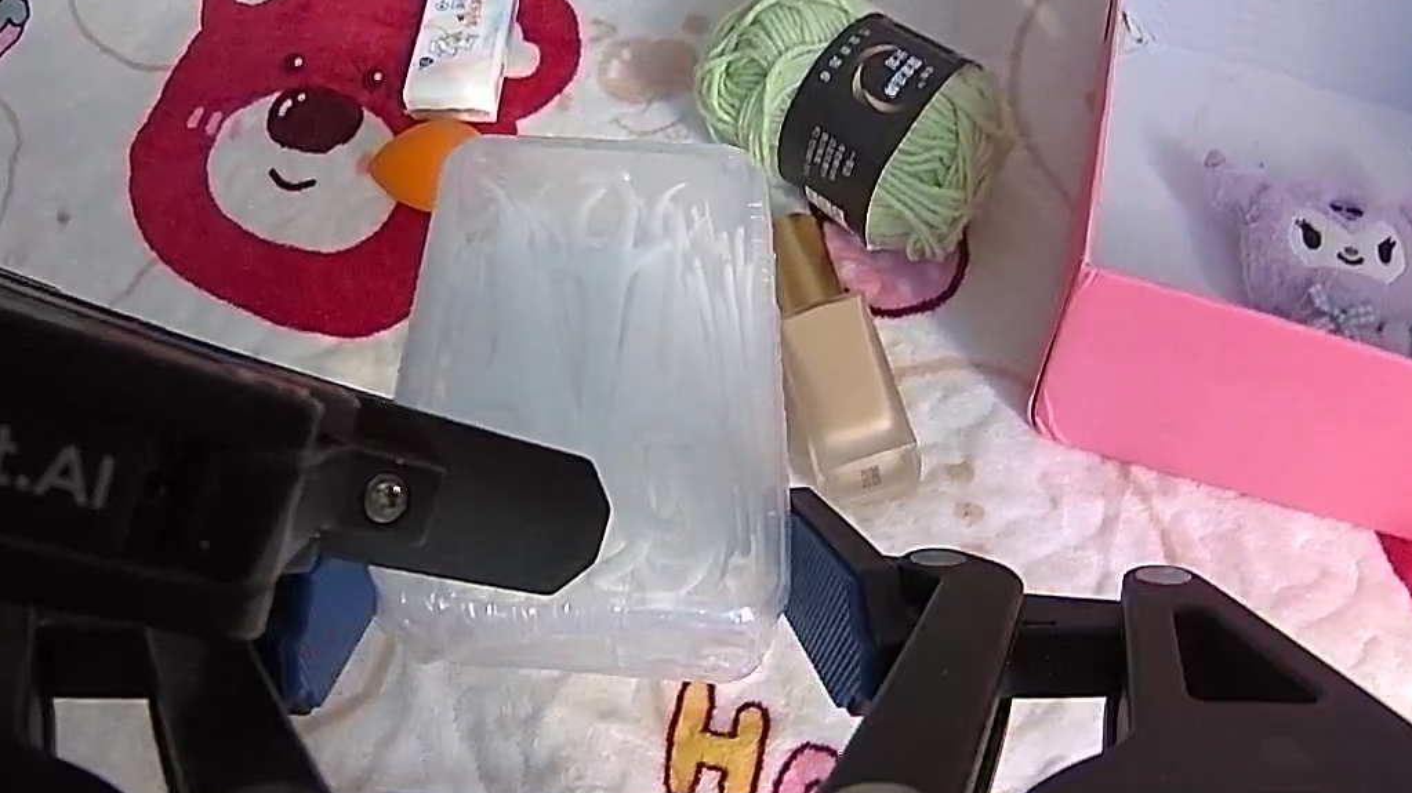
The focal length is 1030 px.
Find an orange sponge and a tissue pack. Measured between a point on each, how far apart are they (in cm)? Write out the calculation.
Orange sponge: pixel (409, 162), depth ~ 42.1 cm
Tissue pack: pixel (464, 44), depth ~ 46.0 cm
Gap in the image plane ~ 6.1 cm
Depth gap = 46.0 - 42.1 = 3.9 cm
Distance = sqrt(gap in the image plane**2 + depth gap**2) = sqrt(6.1**2 + 3.9**2) = 7.2 cm
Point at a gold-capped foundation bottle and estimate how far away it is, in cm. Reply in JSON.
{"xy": [841, 375], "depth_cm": 32.8}
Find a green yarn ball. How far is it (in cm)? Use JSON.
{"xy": [848, 113], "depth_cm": 33.9}
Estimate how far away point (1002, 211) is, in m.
0.370
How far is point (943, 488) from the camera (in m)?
0.321
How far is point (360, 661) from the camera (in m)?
0.328
